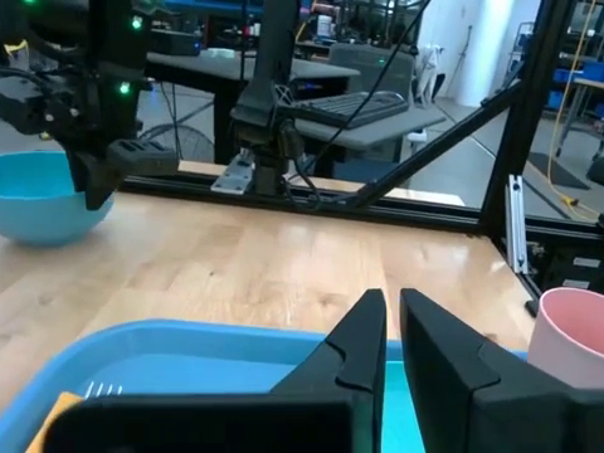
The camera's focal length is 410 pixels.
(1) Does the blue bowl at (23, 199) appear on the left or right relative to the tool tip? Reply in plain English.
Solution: From the hand's current position, the blue bowl at (23, 199) is to the left.
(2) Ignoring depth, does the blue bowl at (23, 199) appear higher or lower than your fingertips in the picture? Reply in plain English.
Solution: In the picture, the blue bowl at (23, 199) appears higher than the fingertips.
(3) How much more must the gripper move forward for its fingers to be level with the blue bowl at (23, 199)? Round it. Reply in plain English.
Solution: Looking down the gripper's axis, the fingertips are behind the blue bowl at (23, 199) by 28 centimetres.
